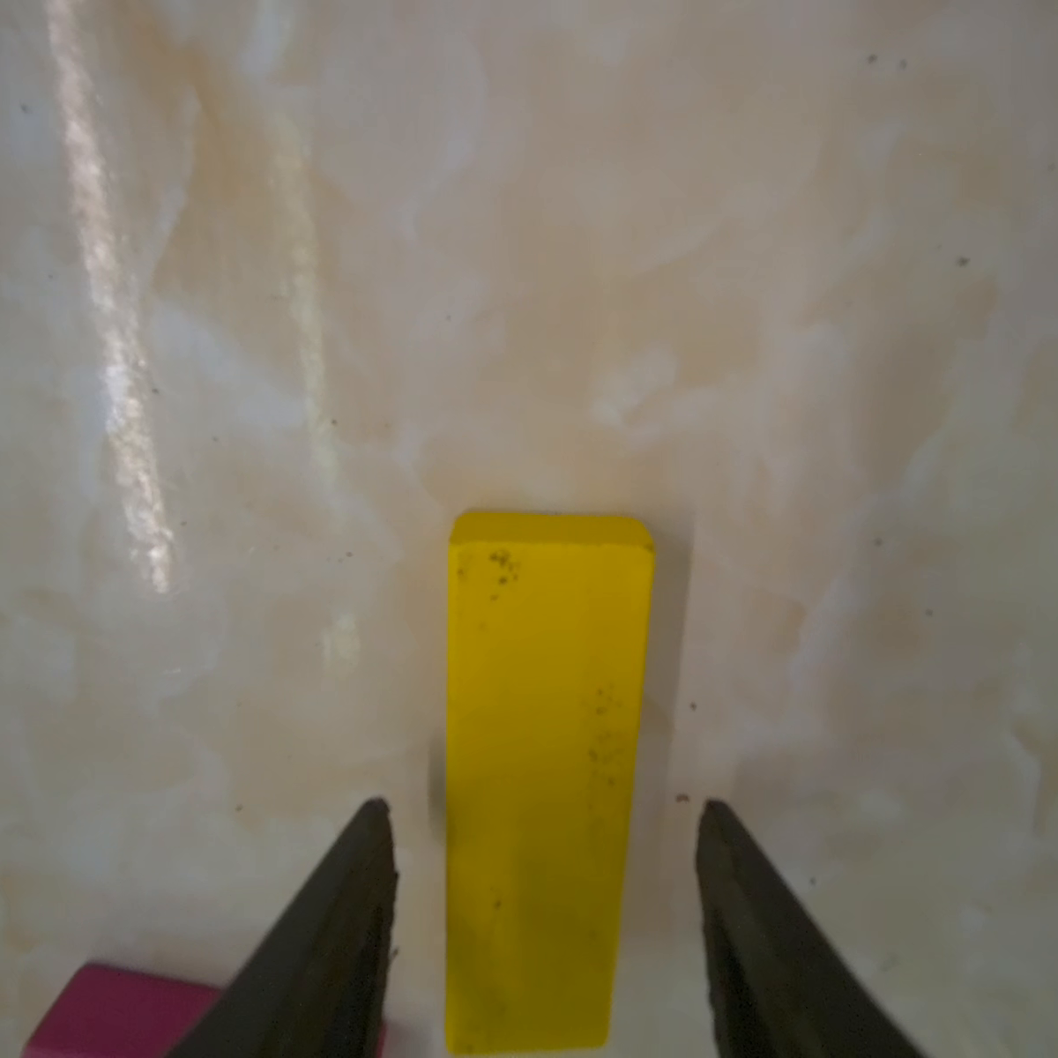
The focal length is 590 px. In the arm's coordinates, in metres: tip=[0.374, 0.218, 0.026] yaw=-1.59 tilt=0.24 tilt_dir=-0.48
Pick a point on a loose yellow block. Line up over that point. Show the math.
Loose yellow block: at (545, 687)
Going straight down, the gripper lands at: (560, 836)
Offset right in the image ≈ -0.002 m
Offset up in the image ≈ 0.026 m
Image right, in the arm's axes = (cos(yaw), sin(yaw)) = (cos(-1.59), sin(-1.59)) = (-0.019, -1.000)
Image up, in the arm's axes = (-sin(yaw), cos(yaw)) = (1.000, -0.019)
Move = offset right × image right + offset up × image up = -0.002 × (-0.019, -1.000) + 0.026 × (1.000, -0.019) = (0.026, 0.002) m
Goal = tip + move = (0.374, 0.218) + (0.026, 0.002) = (0.400, 0.220) m
Length of the move = √(0.026² + 0.002²) = 0.026 m
Already lined up (within 0.02 m)? 0.026 ≥ 0.02, so no
